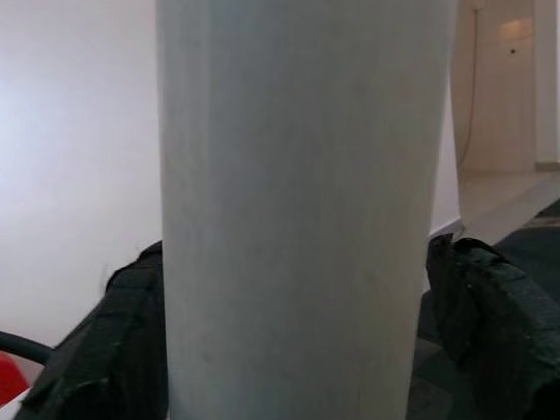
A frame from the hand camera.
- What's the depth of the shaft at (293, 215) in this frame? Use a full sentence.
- The camera is separated from the shaft at (293, 215) by 0.054m.
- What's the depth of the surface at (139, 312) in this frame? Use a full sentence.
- The camera is separated from the surface at (139, 312) by 0.067m.
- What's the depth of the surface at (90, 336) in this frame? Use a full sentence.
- The camera is separated from the surface at (90, 336) by 0.063m.
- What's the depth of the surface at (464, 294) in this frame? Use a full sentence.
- The camera is separated from the surface at (464, 294) by 0.078m.
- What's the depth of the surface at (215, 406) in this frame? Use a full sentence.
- The camera is separated from the surface at (215, 406) by 0.062m.
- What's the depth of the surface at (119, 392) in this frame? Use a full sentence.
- The camera is separated from the surface at (119, 392) by 0.060m.
